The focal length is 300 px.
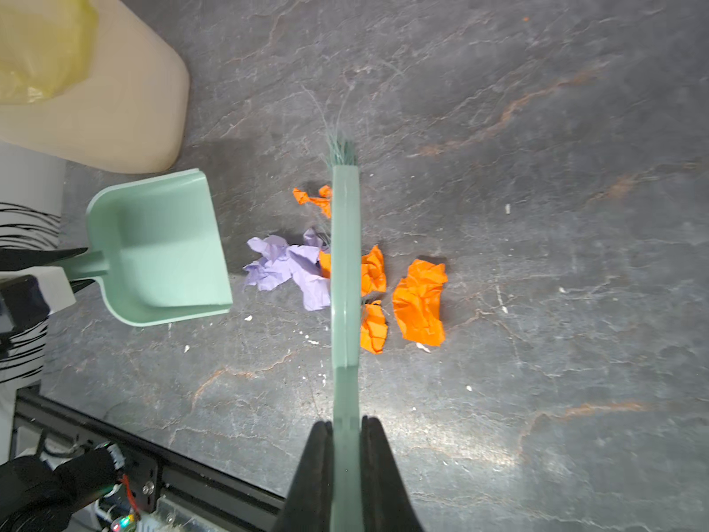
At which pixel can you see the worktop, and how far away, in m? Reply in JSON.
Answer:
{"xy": [574, 322], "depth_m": 0.263}

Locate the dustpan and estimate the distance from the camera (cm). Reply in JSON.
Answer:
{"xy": [160, 248], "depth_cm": 32.5}

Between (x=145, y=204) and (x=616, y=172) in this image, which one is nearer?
(x=616, y=172)

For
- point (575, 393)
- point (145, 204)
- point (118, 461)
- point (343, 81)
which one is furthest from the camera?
point (118, 461)

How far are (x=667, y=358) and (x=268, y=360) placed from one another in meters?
0.38

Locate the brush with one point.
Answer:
(346, 276)

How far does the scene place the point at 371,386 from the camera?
1.056 feet

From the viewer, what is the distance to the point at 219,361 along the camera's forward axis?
1.300ft

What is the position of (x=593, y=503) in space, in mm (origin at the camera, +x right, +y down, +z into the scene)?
(196, 182, 250)

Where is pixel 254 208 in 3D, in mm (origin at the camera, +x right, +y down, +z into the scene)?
(-135, -72, 393)

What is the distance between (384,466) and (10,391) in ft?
2.79

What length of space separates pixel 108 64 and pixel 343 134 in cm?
27.8

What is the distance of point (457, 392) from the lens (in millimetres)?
292

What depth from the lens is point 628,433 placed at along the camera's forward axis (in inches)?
9.70

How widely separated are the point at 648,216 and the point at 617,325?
0.09 m

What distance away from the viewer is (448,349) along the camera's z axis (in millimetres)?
298

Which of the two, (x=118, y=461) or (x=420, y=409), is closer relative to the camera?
(x=420, y=409)

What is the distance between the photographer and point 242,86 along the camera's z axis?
41.5 cm

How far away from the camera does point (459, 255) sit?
30.0cm

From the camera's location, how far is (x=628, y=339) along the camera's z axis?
0.822 ft
